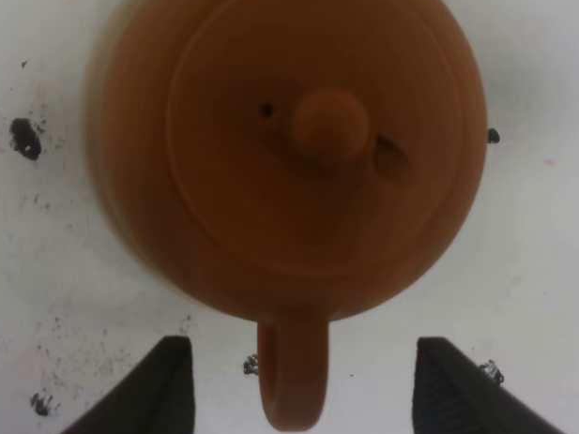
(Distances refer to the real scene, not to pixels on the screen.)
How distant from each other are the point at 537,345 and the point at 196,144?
5.65 inches

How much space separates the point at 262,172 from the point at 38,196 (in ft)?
0.290

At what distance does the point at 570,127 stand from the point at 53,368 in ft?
0.587

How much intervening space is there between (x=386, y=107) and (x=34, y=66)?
107 mm

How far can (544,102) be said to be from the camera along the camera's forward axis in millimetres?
184

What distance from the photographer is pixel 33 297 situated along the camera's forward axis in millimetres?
170

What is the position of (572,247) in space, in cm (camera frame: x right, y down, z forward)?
(9.4, 1.0, 19.2)

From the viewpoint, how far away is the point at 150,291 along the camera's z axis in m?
0.175

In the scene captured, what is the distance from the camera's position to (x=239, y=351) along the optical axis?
181mm

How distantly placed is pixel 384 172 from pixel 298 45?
3.0cm

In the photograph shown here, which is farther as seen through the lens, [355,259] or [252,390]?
[252,390]

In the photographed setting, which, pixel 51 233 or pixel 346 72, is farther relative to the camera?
pixel 51 233

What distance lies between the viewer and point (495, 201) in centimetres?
18.6

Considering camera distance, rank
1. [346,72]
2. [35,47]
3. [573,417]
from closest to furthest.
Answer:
[346,72]
[35,47]
[573,417]

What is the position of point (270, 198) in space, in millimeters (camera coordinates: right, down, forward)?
(-4, -4, 111)

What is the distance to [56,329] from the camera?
6.78 inches

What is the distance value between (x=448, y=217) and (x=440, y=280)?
2.78 inches

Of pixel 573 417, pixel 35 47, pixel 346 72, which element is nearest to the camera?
pixel 346 72

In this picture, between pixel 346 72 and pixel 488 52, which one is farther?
pixel 488 52

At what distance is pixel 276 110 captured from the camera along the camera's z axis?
0.109 m

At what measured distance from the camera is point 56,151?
0.546 feet

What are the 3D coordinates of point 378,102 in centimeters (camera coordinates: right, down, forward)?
(1.7, -2.2, 11.2)

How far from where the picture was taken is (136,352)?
17.6 centimetres
